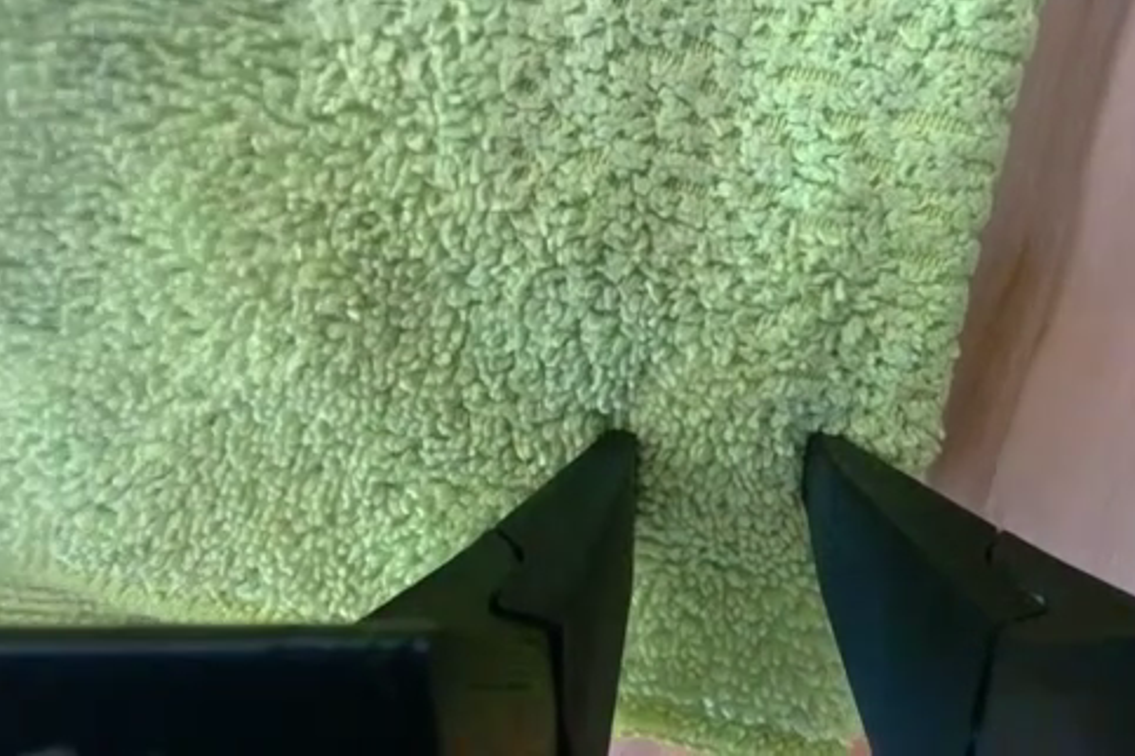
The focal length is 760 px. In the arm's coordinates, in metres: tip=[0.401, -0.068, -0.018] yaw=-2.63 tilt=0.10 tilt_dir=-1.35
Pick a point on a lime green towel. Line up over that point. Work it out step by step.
Lime green towel: pixel (405, 193)
Spot straight below the gripper: (733, 472)
Offset right in the image: about -0.043 m
Offset up in the image: about 0.040 m
Image right, in the arm's axes = (cos(yaw), sin(yaw)) = (cos(-2.63), sin(-2.63)) = (-0.872, -0.490)
Image up, in the arm's axes = (-sin(yaw), cos(yaw)) = (0.490, -0.872)
Move = offset right * image right + offset up * image up = -0.043 * (-0.872, -0.490) + 0.040 * (0.490, -0.872) = (0.057, -0.014) m
Goal = tip + move = (0.401, -0.068) + (0.057, -0.014) = (0.458, -0.082) m
Distance to move = sqrt(0.057^2 + (-0.014)^2) = 0.059 m
Lined up already (within 0.02 m)? 0.059 >= 0.02, so no
